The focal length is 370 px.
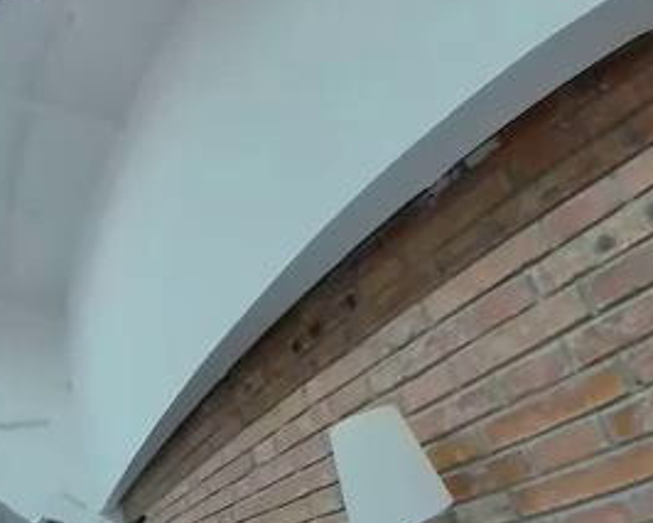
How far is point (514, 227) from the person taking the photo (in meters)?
0.53

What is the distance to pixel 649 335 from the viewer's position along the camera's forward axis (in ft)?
1.14

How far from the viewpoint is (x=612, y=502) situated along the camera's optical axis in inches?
12.60

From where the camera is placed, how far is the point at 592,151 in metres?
0.46

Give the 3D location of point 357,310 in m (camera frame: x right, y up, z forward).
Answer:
(0.059, -0.095, 0.740)

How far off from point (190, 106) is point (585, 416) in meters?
1.39

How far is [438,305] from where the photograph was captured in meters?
0.60

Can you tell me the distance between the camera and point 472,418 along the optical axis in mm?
511

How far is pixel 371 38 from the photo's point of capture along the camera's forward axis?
651mm

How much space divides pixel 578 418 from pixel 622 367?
0.315 ft

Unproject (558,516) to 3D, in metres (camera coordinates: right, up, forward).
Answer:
(0.316, -0.356, 0.369)

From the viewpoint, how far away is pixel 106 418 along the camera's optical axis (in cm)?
177.2

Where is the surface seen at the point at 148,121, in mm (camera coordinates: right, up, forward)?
(-774, 615, 1666)

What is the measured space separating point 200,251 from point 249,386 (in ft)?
1.22

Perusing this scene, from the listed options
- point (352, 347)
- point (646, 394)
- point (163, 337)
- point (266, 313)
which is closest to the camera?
point (646, 394)

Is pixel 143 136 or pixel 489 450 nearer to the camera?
pixel 489 450

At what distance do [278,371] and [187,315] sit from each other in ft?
0.97

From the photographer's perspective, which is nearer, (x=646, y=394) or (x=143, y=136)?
(x=646, y=394)

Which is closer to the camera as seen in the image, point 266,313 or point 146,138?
point 266,313

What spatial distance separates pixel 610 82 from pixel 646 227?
0.24 metres

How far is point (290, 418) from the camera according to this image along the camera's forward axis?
851mm

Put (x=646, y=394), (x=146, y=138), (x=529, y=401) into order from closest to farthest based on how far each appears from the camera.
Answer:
(x=646, y=394)
(x=529, y=401)
(x=146, y=138)

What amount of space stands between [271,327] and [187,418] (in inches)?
25.12
